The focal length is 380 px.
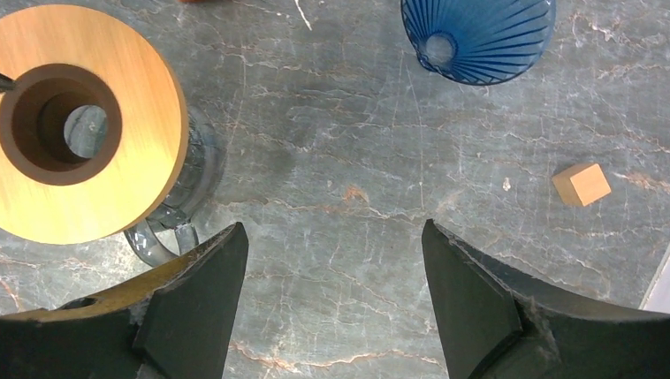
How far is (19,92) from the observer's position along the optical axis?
7.48 inches

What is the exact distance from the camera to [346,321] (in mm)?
307

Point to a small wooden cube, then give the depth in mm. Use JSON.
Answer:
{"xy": [582, 185], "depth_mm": 286}

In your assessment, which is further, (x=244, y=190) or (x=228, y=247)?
(x=244, y=190)

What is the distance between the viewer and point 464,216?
30.8cm

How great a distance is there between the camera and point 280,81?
301 millimetres

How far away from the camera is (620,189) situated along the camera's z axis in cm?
31.2

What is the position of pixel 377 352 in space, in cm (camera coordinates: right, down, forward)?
(3.5, 13.2, 30.8)

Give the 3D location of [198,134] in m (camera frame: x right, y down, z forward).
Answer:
(-0.099, -0.040, 0.276)

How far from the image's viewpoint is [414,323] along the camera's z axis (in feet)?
1.013

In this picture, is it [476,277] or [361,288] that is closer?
[476,277]

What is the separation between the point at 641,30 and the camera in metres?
0.310

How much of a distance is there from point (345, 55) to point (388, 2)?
5.5 cm

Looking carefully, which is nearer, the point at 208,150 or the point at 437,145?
the point at 208,150

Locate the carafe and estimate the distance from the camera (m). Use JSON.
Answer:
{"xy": [72, 125], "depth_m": 0.213}

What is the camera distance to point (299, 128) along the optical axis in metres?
0.302

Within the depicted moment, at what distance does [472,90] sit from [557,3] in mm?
101

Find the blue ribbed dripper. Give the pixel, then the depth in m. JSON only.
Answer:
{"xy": [478, 24], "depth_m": 0.269}

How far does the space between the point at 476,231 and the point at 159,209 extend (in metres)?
0.239

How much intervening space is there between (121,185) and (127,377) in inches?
5.87
